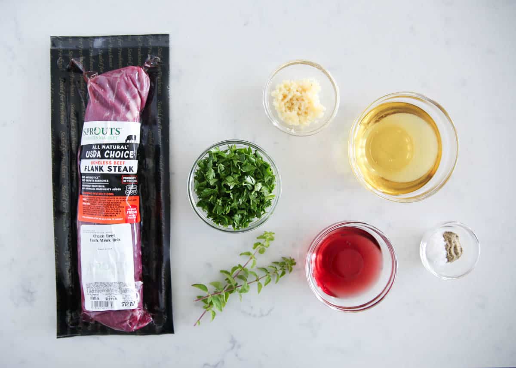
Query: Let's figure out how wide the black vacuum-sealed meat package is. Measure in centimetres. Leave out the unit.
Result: 11.4
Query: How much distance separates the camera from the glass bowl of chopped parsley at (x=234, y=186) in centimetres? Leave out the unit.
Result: 36.6
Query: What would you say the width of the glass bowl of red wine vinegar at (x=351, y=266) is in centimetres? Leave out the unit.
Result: 8.8
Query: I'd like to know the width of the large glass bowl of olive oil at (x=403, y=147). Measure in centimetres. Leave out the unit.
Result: 10.7
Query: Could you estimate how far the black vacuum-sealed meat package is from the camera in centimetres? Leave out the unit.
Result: 38.9
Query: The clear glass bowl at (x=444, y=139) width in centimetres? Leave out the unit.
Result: 10.7
